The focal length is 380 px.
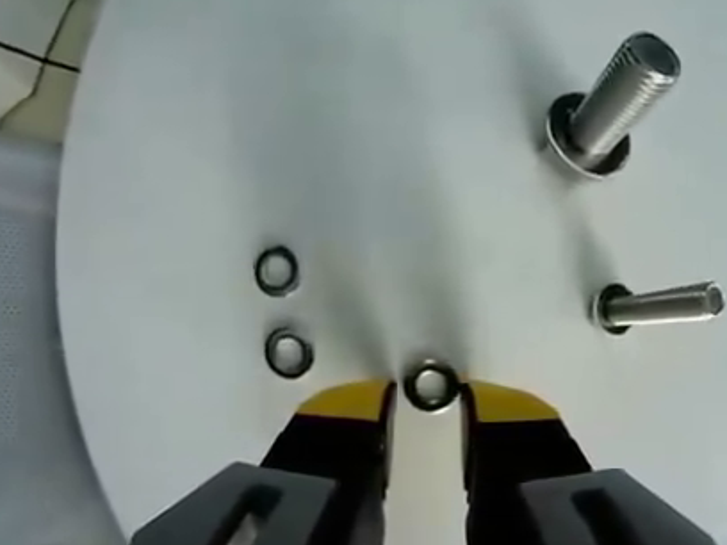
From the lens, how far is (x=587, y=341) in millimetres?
121

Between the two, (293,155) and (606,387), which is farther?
(293,155)

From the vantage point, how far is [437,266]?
0.432 ft

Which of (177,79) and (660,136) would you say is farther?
(177,79)

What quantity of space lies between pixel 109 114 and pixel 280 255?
5.56 inches

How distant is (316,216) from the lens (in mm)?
140

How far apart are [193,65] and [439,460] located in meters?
0.211

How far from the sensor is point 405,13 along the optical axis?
14.9 cm

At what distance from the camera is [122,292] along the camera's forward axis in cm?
14.9

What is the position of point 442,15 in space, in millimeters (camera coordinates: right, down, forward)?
(35, -121, 146)

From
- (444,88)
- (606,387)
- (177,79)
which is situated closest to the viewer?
(606,387)

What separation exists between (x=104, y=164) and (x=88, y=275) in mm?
58

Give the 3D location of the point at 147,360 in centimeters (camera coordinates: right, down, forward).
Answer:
(-9.4, 4.1, 14.3)

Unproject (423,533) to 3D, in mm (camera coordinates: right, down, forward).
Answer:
(19, 101, 119)

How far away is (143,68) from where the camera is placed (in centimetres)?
16.7

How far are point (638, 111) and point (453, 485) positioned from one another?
139mm

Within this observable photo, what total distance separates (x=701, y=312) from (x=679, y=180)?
95 millimetres

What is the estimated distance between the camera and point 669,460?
0.353ft

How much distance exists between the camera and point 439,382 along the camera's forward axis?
126mm

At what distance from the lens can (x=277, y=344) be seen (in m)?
0.135

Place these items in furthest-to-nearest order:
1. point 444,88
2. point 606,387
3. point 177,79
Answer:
point 177,79, point 444,88, point 606,387

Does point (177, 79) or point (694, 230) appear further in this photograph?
point (177, 79)

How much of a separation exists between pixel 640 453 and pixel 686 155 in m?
0.136
